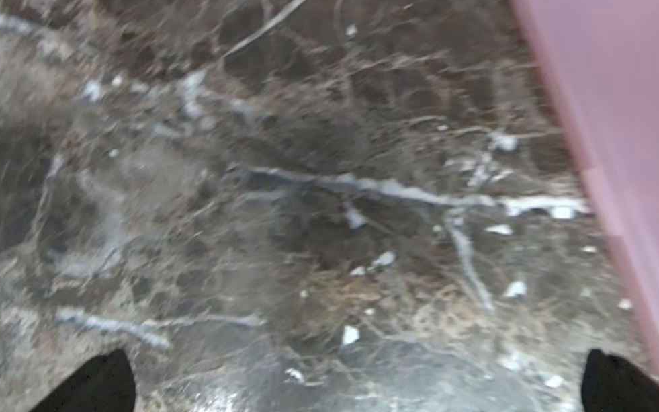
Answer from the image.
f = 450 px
Where along the depth axis is the spot at pixel column 424, row 140, counting from the camera? I need it in centimetres. Roughly is fine. Answer: 19 centimetres
Please report the distance between the lens and the spot at pixel column 119, row 65. I need it in centimetres. Roughly is fine. Answer: 20 centimetres
Quick one: depth of the spot at pixel column 494, row 313? I need it in centimetres. Roughly is fine. Answer: 19 centimetres
